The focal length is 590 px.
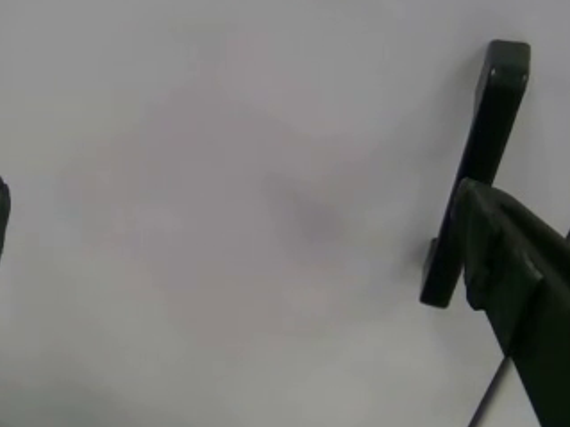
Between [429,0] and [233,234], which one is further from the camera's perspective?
[233,234]

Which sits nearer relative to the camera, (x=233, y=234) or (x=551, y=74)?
(x=551, y=74)

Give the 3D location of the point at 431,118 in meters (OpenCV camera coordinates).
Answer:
(0.049, -0.032, 0.208)

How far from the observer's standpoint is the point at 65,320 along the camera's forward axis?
1.218ft

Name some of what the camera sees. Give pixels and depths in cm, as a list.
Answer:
- cabinet door (217, 104): 23.3 cm

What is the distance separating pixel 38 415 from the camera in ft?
1.55

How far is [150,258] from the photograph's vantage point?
0.999 feet

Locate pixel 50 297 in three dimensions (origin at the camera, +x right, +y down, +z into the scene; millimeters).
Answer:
(-153, 55, 362)

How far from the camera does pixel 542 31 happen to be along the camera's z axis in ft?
0.60

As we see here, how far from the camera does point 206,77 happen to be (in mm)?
227

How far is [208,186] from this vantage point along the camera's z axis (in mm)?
260

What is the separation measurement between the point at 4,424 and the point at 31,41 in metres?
0.41

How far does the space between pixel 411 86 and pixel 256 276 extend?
0.12 meters

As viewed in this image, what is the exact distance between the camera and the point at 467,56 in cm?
19.3

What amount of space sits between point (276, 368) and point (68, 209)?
14.2 centimetres

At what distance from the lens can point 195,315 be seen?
317 millimetres

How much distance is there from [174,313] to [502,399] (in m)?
0.17

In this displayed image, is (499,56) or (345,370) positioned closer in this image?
(499,56)
